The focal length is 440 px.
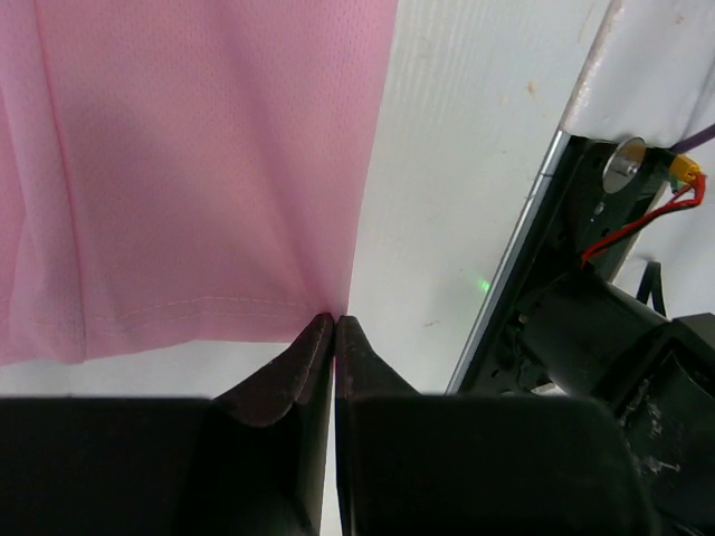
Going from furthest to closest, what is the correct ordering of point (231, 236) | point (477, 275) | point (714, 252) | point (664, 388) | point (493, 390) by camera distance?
point (714, 252) → point (493, 390) → point (477, 275) → point (664, 388) → point (231, 236)

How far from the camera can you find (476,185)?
0.192 metres

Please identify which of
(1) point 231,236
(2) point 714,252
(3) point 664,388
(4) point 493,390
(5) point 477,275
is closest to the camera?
(1) point 231,236

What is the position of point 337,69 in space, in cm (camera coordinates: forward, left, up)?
(12.9, 0.4, 6.1)

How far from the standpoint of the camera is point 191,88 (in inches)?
4.63

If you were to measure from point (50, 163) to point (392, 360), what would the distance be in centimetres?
17.7

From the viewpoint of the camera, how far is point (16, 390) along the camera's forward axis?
0.143 m

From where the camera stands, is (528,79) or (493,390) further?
(493,390)

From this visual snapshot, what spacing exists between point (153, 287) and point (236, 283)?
27 millimetres

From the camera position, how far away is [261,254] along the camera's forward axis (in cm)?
14.9

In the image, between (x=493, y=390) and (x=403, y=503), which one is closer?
(x=403, y=503)

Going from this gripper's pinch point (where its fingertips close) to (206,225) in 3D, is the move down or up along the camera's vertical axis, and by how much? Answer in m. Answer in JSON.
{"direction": "up", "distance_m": 0.033}

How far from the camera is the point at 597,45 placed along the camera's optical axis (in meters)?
0.180

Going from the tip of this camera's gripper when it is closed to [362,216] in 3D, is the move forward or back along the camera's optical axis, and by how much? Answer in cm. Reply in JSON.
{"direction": "forward", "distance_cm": 2.3}

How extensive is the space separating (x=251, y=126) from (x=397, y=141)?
0.184 ft

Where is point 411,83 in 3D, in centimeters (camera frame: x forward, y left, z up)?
(15.0, -2.0, 6.6)

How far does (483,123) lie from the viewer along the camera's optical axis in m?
0.175

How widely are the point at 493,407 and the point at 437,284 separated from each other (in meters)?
0.186

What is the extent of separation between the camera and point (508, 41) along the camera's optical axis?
0.521ft

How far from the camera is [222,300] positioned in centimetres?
15.5

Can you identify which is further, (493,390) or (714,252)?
(714,252)

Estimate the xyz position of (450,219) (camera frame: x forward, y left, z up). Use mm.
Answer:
(196, -44, 25)

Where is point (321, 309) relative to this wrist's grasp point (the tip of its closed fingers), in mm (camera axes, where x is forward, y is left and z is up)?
(9, 6, 4)

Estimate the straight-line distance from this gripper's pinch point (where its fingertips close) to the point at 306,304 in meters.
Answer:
0.016

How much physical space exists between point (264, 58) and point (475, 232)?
0.129 metres

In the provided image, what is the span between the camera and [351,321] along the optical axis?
13.6 centimetres

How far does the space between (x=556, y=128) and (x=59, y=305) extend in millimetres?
208
